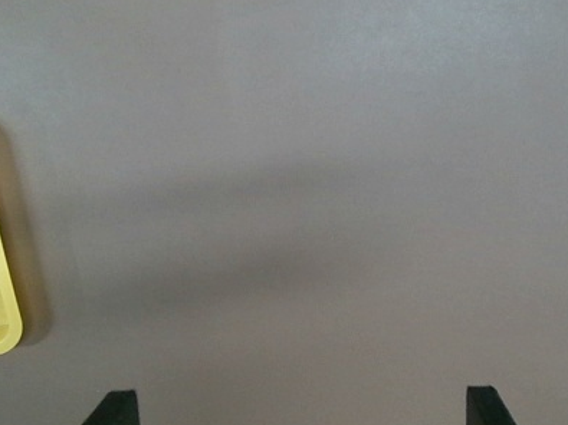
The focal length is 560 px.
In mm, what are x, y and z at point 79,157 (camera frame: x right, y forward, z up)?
(-217, 617, 60)

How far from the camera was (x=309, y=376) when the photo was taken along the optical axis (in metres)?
0.65

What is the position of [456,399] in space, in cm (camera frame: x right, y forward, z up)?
(20.0, 63.1, -21.7)

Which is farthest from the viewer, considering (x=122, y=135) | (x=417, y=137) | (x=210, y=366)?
(x=210, y=366)

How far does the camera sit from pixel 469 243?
58.8 cm

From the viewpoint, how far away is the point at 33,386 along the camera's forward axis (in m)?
0.69

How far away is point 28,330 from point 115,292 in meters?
0.12

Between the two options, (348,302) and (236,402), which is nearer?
(348,302)

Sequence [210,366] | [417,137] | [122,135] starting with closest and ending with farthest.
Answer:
[417,137] < [122,135] < [210,366]

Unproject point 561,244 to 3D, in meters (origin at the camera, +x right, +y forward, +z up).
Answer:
(0.301, 0.576, -0.036)

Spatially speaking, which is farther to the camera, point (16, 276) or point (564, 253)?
point (16, 276)

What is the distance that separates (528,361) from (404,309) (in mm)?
155

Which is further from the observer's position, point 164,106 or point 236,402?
point 236,402

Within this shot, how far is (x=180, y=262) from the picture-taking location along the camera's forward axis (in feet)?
2.07

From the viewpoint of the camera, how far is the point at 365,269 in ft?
2.00

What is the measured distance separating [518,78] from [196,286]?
16.20 inches

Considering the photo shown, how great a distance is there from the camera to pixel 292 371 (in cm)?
64.7

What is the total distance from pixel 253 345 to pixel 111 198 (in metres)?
0.23

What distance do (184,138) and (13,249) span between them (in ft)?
0.77

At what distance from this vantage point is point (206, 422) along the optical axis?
67.4cm

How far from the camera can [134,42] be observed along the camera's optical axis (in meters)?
0.58

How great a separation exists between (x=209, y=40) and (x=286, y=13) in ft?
0.28

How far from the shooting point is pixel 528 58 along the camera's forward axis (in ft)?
1.76
